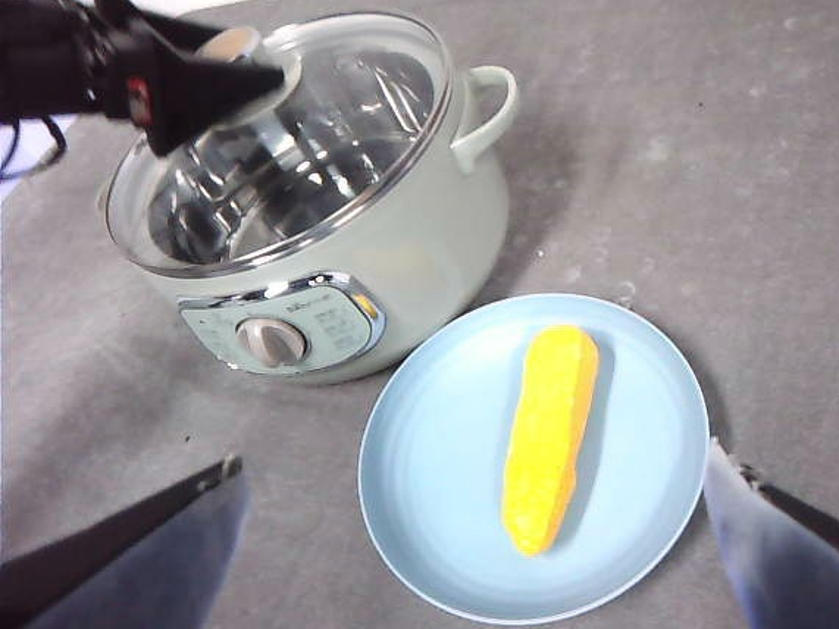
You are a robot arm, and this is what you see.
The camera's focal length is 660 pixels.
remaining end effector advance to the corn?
19.4 cm
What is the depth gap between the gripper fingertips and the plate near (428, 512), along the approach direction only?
20.7 cm
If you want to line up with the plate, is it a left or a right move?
Left
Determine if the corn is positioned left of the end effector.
No
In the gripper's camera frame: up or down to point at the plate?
Down
